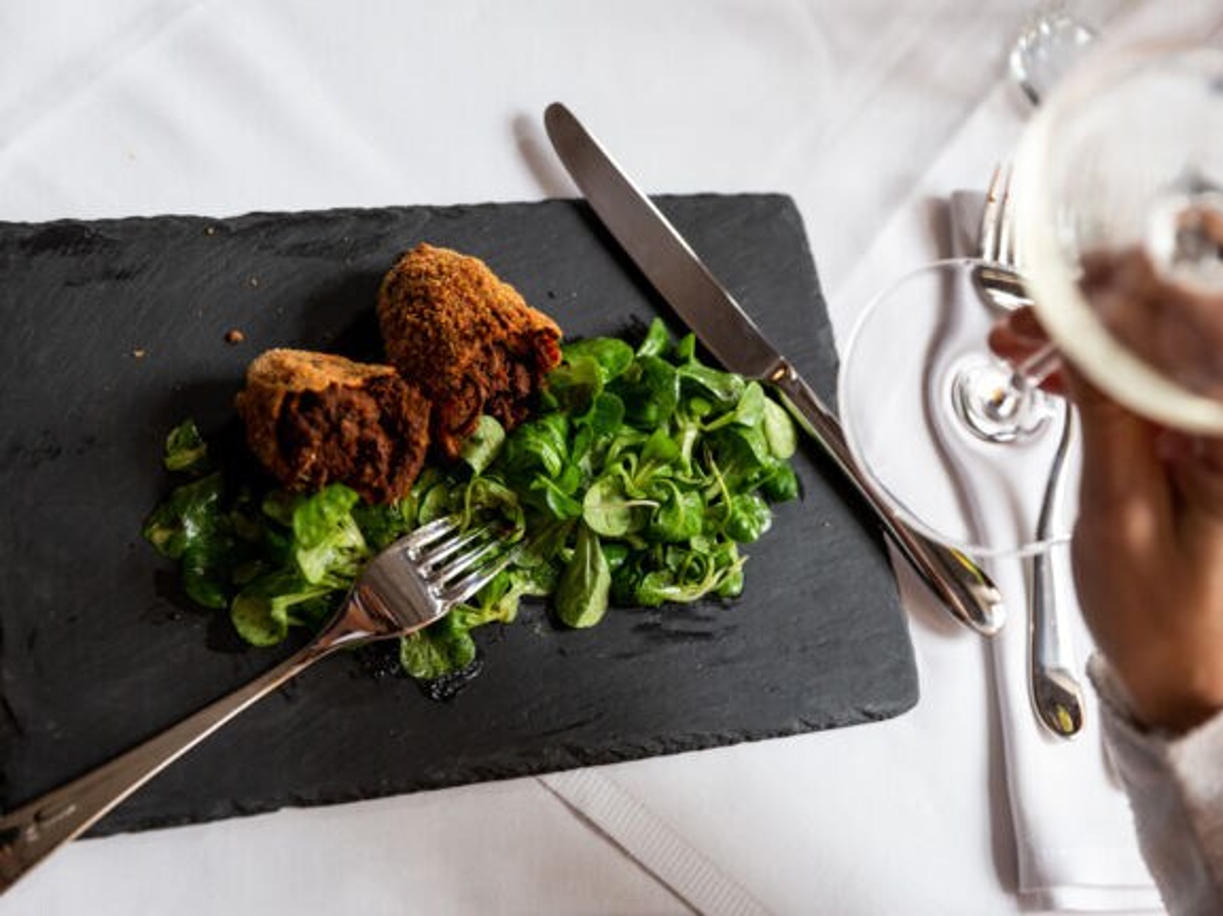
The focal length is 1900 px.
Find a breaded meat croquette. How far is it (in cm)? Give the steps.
Position in the image: (465, 340)
Opposite edges: (403, 255), (520, 420)
Size in the image = √((520 - 403)² + (420 - 255)²) = 202 px
Real size ≈ 6.3 cm
Depth = focal length · real size / size in the image = 1900 · 6.3 / 202 = 59.3 cm
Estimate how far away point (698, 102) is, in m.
0.70
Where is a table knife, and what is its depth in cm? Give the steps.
Position in the image: (753, 353)
Opposite edges: (545, 111), (995, 632)
Size in the image = √((995 - 545)² + (632 - 111)²) = 688 px
Real size ≈ 23.5 cm
Depth = focal length · real size / size in the image = 1900 · 23.5 / 688 = 64.9 cm
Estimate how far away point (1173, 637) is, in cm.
52.4
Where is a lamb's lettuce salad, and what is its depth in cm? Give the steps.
Position in the image: (552, 486)
Opposite edges: (183, 569), (793, 448)
Size in the image = √((793 - 183)² + (569 - 448)²) = 622 px
Real size ≈ 19.7 cm
Depth = focal length · real size / size in the image = 1900 · 19.7 / 622 = 60.2 cm
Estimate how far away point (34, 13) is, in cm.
63.5
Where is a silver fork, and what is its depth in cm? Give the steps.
Position in the image: (1046, 599)
Opposite edges: (995, 170), (1062, 734)
Size in the image = √((1062 - 995)² + (734 - 170)²) = 568 px
Real size ≈ 19.4 cm
Depth = focal length · real size / size in the image = 1900 · 19.4 / 568 = 64.9 cm
